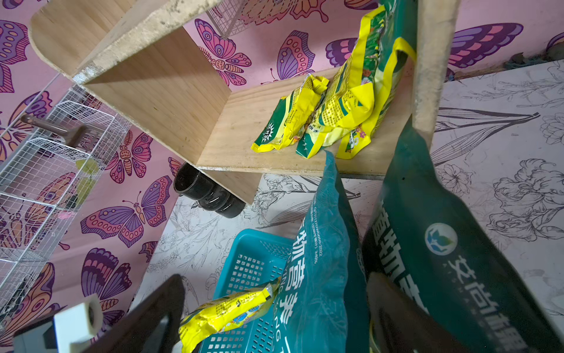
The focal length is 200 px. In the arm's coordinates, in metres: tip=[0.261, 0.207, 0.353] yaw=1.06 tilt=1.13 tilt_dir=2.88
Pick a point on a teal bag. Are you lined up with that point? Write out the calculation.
Teal bag: at (320, 302)
Where the gripper would land if it went straight down: (322, 298)
Offset right in the image ≈ -0.002 m
Offset up in the image ≈ -0.002 m
Image right, in the arm's axes = (cos(yaw), sin(yaw)) = (cos(1.06), sin(1.06)) = (0.489, 0.872)
Image up, in the arm's axes = (-sin(yaw), cos(yaw)) = (-0.872, 0.489)
Move = offset right × image right + offset up × image up = -0.002 × (0.489, 0.872) + (-0.002) × (-0.872, 0.489) = (0.001, -0.003) m
New position = tip + move = (0.261, 0.207) + (0.001, -0.003) = (0.262, 0.204) m
Distance to move = √(0.001² + (-0.003)²) = 0.003 m
Lined up (within 0.02 m)? 0.003 < 0.02, so yes
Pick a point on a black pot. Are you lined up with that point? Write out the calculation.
Black pot: at (194, 185)
Where the gripper would land if it went straight down: (322, 298)
Offset right in the image ≈ -0.299 m
Offset up in the image ≈ 0.223 m
Image right, in the arm's axes = (cos(yaw), sin(yaw)) = (cos(1.06), sin(1.06)) = (0.489, 0.872)
Image up, in the arm's axes = (-sin(yaw), cos(yaw)) = (-0.872, 0.489)
Move = offset right × image right + offset up × image up = -0.299 × (0.489, 0.872) + 0.223 × (-0.872, 0.489) = (-0.341, -0.152) m
New position = tip + move = (0.261, 0.207) + (-0.341, -0.152) = (-0.080, 0.055) m
Distance to move = √((-0.341)² + (-0.152)²) = 0.373 m
Lined up (within 0.02 m)? 0.373 ≥ 0.02, so no
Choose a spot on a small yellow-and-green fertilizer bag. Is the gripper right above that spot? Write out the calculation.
Small yellow-and-green fertilizer bag: at (345, 108)
Where the gripper would land if it went straight down: (322, 298)
Offset right in the image ≈ 0.049 m
Offset up in the image ≈ 0.139 m
Image right, in the arm's axes = (cos(yaw), sin(yaw)) = (cos(1.06), sin(1.06)) = (0.489, 0.872)
Image up, in the arm's axes = (-sin(yaw), cos(yaw)) = (-0.872, 0.489)
Move = offset right × image right + offset up × image up = 0.049 × (0.489, 0.872) + 0.139 × (-0.872, 0.489) = (-0.097, 0.111) m
New position = tip + move = (0.261, 0.207) + (-0.097, 0.111) = (0.164, 0.318) m
Distance to move = √((-0.097)² + 0.111²) = 0.147 m
Lined up (within 0.02 m)? 0.147 ≥ 0.02, so no
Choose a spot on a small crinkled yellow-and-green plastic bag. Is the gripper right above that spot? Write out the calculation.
Small crinkled yellow-and-green plastic bag: at (285, 129)
Where the gripper would land if it went straight down: (322, 298)
Offset right in the image ≈ -0.028 m
Offset up in the image ≈ 0.178 m
Image right, in the arm's axes = (cos(yaw), sin(yaw)) = (cos(1.06), sin(1.06)) = (0.489, 0.872)
Image up, in the arm's axes = (-sin(yaw), cos(yaw)) = (-0.872, 0.489)
Move = offset right × image right + offset up × image up = -0.028 × (0.489, 0.872) + 0.178 × (-0.872, 0.489) = (-0.169, 0.063) m
New position = tip + move = (0.261, 0.207) + (-0.169, 0.063) = (0.092, 0.270) m
Distance to move = √((-0.169)² + 0.063²) = 0.180 m
Lined up (within 0.02 m)? 0.180 ≥ 0.02, so no
